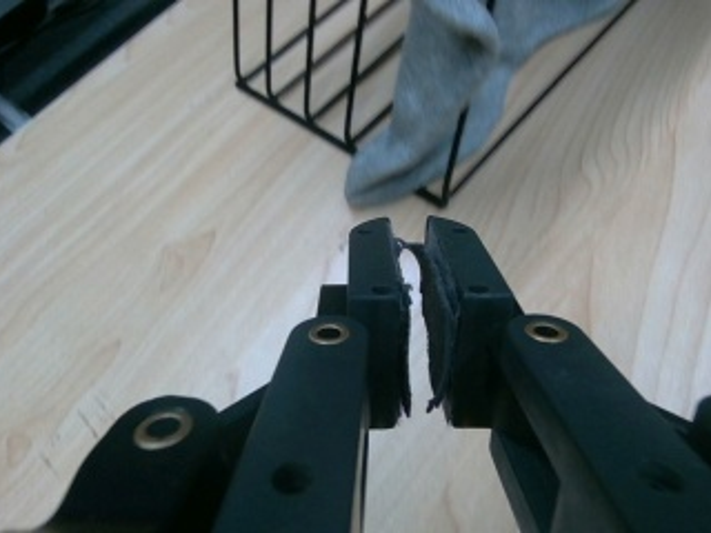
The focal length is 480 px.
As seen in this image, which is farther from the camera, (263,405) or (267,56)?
(267,56)

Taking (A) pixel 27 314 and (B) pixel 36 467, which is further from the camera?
(A) pixel 27 314

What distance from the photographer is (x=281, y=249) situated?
0.230m

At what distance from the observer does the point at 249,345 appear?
0.208 meters

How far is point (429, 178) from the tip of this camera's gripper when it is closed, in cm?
12.4

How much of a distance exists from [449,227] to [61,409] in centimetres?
19.3

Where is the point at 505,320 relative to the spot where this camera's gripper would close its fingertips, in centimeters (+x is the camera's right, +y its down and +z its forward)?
(1.1, 0.3, -3.0)

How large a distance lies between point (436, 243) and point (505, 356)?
0.034m

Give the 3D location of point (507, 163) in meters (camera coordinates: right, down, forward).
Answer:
(0.073, -0.049, 0.227)

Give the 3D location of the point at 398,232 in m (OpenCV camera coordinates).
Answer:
(0.020, -0.016, 0.221)

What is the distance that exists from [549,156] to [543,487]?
18.9cm

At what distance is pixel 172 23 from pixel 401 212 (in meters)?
0.247

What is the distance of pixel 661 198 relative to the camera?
202 millimetres

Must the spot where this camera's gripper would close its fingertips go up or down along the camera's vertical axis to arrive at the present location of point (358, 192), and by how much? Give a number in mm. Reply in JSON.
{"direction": "up", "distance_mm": 42}

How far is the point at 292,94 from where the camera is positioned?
0.282 metres

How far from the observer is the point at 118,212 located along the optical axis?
264mm

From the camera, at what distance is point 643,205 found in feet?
0.663

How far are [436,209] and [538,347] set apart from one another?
0.513ft

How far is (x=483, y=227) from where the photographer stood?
213mm

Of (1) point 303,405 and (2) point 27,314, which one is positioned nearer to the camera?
(1) point 303,405

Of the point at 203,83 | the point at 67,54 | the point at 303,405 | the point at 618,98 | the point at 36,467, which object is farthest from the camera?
the point at 67,54

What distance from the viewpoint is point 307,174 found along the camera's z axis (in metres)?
0.250

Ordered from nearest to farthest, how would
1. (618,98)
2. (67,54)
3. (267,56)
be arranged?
(618,98), (267,56), (67,54)

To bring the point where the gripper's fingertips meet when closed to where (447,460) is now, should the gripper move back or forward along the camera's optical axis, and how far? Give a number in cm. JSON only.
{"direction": "forward", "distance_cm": 5.7}

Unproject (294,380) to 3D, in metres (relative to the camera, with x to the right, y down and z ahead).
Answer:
(-0.008, 0.016, 0.066)

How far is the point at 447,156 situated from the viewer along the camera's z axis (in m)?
0.217

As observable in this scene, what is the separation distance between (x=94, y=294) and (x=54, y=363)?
0.036m
